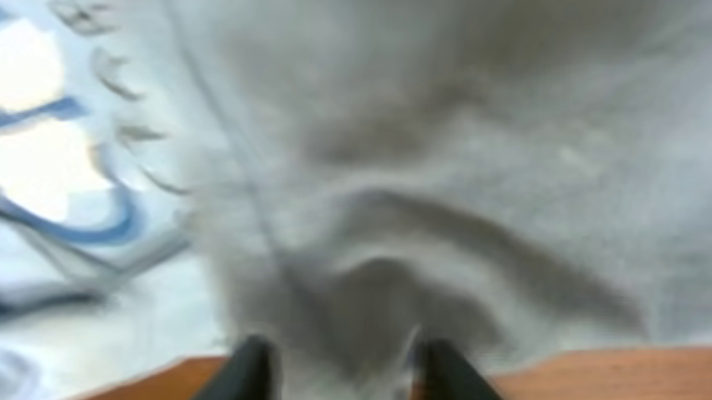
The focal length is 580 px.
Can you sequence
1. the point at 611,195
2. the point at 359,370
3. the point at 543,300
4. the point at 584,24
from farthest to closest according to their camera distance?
1. the point at 359,370
2. the point at 543,300
3. the point at 611,195
4. the point at 584,24

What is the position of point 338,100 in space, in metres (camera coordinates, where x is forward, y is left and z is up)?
(0.151, 0.005, 0.026)

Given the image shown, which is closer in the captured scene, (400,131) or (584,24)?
(584,24)

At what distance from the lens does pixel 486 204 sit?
0.156m

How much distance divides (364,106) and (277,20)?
31 mm

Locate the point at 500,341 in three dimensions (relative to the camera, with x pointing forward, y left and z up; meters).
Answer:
(0.178, -0.043, -0.042)

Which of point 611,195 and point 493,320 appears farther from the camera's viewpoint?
point 493,320

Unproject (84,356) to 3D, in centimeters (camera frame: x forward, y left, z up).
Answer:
(22.5, 10.4, -6.0)

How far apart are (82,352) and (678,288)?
0.205 m

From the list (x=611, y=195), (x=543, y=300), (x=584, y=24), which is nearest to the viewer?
(x=584, y=24)

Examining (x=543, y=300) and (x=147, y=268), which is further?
(x=147, y=268)

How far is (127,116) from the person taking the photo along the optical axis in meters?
0.168

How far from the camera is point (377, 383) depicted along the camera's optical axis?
7.53 inches

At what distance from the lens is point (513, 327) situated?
175 mm

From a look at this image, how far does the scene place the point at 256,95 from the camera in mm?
155

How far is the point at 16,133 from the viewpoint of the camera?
0.588 feet

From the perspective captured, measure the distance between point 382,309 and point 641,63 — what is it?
10.0 centimetres

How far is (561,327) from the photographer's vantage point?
0.174 metres

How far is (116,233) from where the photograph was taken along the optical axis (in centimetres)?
19.9

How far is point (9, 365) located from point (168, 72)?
172 millimetres

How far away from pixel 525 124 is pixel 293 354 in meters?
0.105

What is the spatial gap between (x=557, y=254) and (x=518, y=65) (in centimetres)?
5.6

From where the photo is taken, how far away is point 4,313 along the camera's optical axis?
0.240 meters
